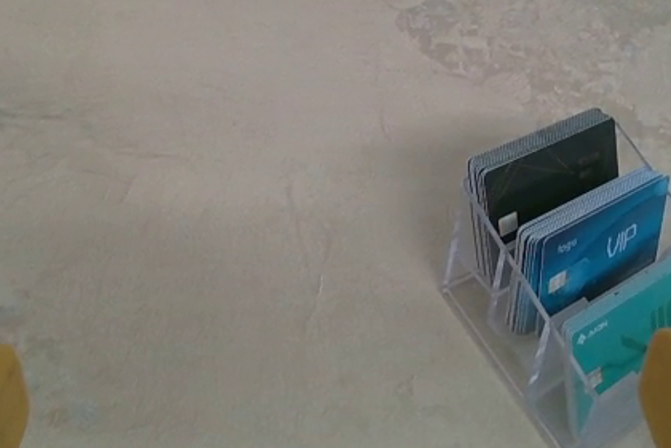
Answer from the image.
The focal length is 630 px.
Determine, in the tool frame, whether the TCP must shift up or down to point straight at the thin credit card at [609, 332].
down
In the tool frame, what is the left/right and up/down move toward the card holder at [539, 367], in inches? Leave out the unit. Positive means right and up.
(3.6, -5.2)
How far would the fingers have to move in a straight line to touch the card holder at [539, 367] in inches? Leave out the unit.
8.0
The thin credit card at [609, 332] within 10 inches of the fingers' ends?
Yes
